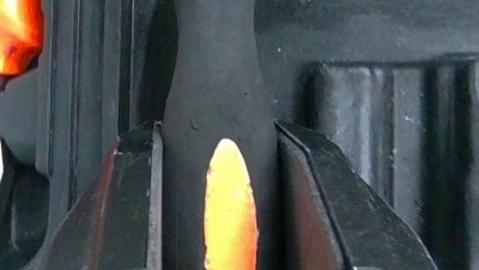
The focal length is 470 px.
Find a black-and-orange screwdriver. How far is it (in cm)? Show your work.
Location: (214, 183)
Endpoints: (165, 107), (268, 107)
Span in pixels = 268 − 165 = 103 px
Actual span ≈ 1.7 cm
Distance = focal length × actual span / span in pixels = 470 × 1.7 / 103 = 7.8 cm
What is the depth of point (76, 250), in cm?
6.2
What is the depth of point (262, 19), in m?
0.11
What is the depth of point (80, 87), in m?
0.10
